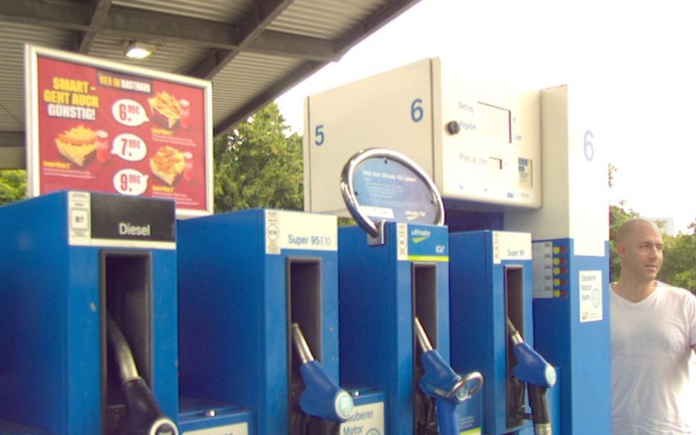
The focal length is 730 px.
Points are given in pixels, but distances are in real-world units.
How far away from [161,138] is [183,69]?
0.16 metres

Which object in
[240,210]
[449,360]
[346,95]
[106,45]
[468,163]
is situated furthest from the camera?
[449,360]

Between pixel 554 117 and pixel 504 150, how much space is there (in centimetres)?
59

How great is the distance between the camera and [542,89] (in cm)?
224

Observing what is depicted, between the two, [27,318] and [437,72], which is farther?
[27,318]

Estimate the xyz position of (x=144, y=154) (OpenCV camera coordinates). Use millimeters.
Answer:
(-416, -124, 1484)

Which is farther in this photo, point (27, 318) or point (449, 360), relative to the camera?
point (449, 360)

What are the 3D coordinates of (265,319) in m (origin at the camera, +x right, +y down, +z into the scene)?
(-0.22, 0.27, 1.96)

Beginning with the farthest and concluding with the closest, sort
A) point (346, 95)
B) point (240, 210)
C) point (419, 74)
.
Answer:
point (346, 95), point (419, 74), point (240, 210)

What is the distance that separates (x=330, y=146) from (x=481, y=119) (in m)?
0.44

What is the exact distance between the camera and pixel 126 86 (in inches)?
54.5

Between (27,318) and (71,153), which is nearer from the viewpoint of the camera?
(71,153)

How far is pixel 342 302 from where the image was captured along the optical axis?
1.77 m

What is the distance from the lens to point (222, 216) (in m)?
1.75

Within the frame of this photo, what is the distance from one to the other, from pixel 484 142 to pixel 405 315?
54 cm

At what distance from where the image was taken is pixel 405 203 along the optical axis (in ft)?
6.19

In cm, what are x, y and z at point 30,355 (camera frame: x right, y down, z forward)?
(-104, 43, 227)

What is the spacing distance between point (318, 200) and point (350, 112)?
0.61 metres

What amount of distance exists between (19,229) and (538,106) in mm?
25060

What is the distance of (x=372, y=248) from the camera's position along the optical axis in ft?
5.85

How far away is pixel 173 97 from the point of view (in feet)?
5.00

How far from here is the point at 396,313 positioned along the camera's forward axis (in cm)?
221

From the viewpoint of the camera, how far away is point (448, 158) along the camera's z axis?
80.3 inches
